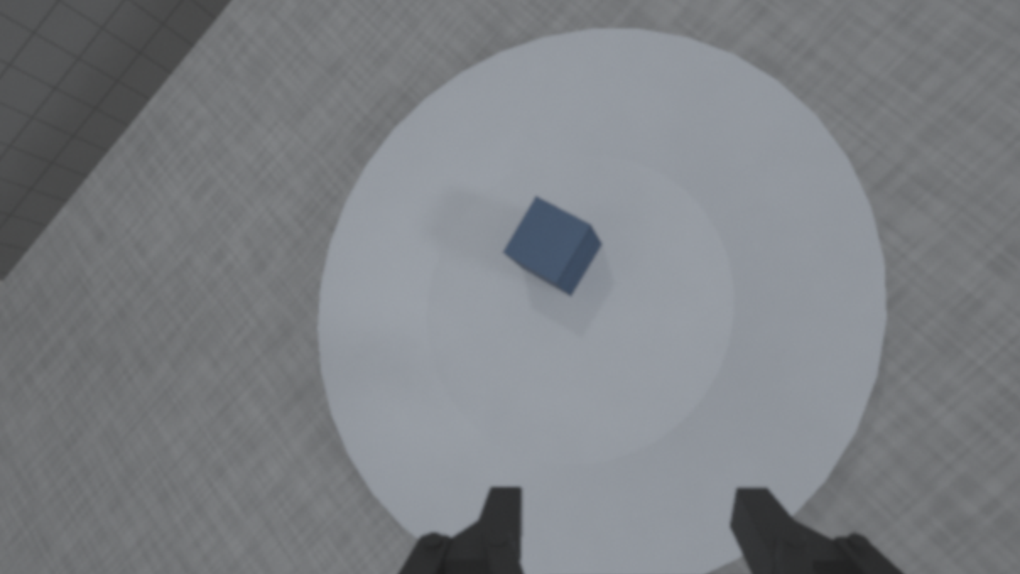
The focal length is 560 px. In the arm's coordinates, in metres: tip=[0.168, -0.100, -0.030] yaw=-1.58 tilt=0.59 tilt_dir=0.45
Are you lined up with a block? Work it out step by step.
Block: at (553, 245)
Going straight down, the gripper lands at: (650, 480)
Error right in the picture ≈ -0.034 m
Error up in the picture ≈ 0.092 m
Picture right, in the arm's axes = (cos(yaw), sin(yaw)) = (cos(-1.58), sin(-1.58)) = (-0.009, -1.000)
Picture up, in the arm's axes = (-sin(yaw), cos(yaw)) = (1.000, -0.009)
Move = error right · picture right + error up · picture up = -0.034 · (-0.009, -1.000) + 0.092 · (1.000, -0.009) = (0.092, 0.033) m
Goal = tip + move = (0.168, -0.100) + (0.092, 0.033) = (0.260, -0.067) m
Distance to move = √(0.092² + 0.033²) = 0.098 m
Lined up (within 0.02 m)? 0.098 ≥ 0.02, so no
